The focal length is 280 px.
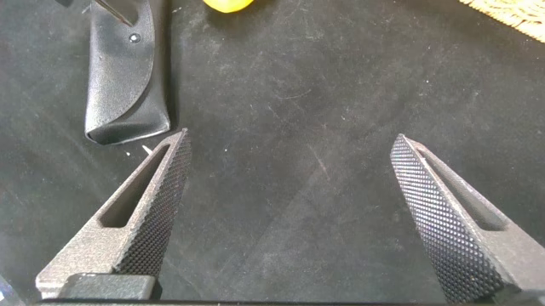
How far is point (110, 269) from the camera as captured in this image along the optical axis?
0.068m

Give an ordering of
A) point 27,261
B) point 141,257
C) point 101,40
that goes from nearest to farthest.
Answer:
point 141,257 → point 101,40 → point 27,261

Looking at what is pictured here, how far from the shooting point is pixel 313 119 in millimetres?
242

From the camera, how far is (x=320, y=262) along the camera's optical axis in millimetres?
224

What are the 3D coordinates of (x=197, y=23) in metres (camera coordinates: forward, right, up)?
(0.273, -0.073, 0.132)

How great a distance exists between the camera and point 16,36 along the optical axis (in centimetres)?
31.0

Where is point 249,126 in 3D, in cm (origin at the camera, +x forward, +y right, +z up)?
(25.0, -1.9, 2.7)

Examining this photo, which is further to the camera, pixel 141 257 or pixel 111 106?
pixel 111 106

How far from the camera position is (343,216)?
22.6 cm

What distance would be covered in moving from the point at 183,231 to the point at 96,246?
18.0cm

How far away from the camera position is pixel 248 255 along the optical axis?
234 millimetres

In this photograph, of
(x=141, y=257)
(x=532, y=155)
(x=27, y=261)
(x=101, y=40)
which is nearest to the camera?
(x=141, y=257)

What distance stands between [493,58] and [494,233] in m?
0.215

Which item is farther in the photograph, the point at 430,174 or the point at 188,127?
the point at 188,127

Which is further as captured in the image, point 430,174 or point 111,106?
point 111,106

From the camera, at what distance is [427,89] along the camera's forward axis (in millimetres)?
230

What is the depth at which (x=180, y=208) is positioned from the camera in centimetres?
24.9

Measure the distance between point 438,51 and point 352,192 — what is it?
14.1cm

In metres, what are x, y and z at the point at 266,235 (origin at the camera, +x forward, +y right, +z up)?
(0.234, -0.003, -0.067)

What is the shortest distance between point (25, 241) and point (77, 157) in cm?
9.7

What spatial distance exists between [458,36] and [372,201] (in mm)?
158

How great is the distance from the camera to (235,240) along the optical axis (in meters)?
0.237

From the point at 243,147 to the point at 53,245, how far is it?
210mm
